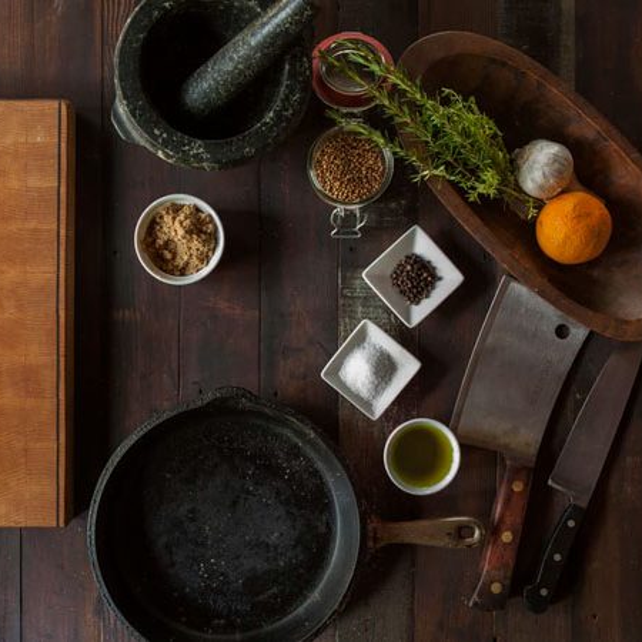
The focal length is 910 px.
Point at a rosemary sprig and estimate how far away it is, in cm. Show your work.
Position in the image: (434, 133)
Endpoints: (320, 53), (537, 207)
Span in pixels = sqrt((537 - 320)^2 + (207 - 53)^2) = 266 px
Real span: about 23.1 cm
Distance from the camera = focal length * real span / span in pixels = 910 * 23.1 / 266 = 79.0 cm
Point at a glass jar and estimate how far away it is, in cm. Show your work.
Position in the image: (340, 209)
Endpoints: (333, 127), (358, 237)
Span in pixels = sqrt((358 - 333)^2 + (237 - 127)^2) = 113 px
Real span: about 10.8 cm
Distance from the camera = focal length * real span / span in pixels = 910 * 10.8 / 113 = 87.0 cm
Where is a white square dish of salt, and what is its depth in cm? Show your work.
Position in the image: (370, 370)
Endpoints: (355, 405), (385, 333)
Span in pixels = sqrt((385 - 355)^2 + (405 - 333)^2) = 78 px
Real span: about 7.4 cm
Distance from the camera = focal length * real span / span in pixels = 910 * 7.4 / 78 = 86.3 cm
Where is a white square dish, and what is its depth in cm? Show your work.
Position in the image: (390, 263)
Endpoints: (388, 307), (435, 244)
Span in pixels = sqrt((435 - 388)^2 + (307 - 244)^2) = 79 px
Real span: about 7.4 cm
Distance from the camera = focal length * real span / span in pixels = 910 * 7.4 / 79 = 85.2 cm
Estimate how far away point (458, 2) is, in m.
0.882
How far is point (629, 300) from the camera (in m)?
0.821
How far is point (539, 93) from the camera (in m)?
0.808
